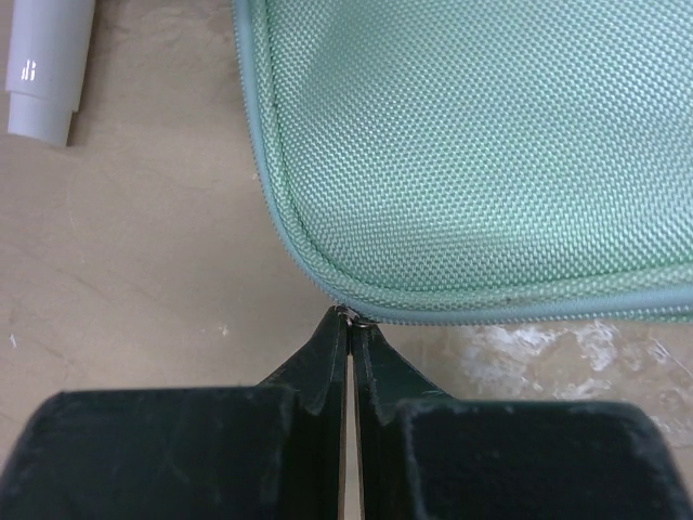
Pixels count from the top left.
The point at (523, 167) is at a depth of 0.111m.
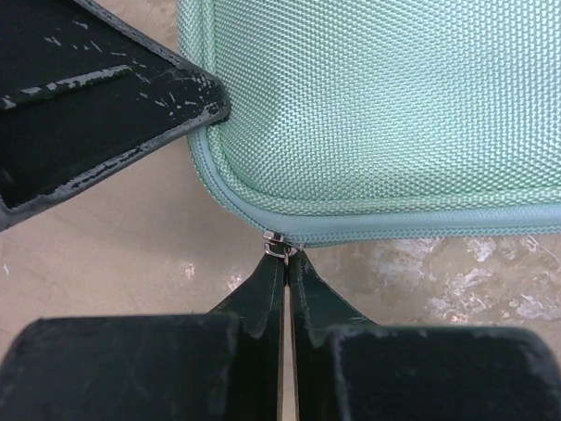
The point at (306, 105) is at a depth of 0.117m.
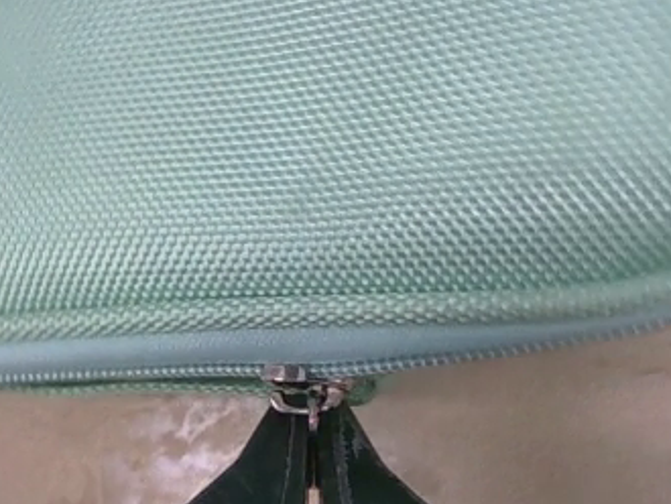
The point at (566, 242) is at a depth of 0.109m.
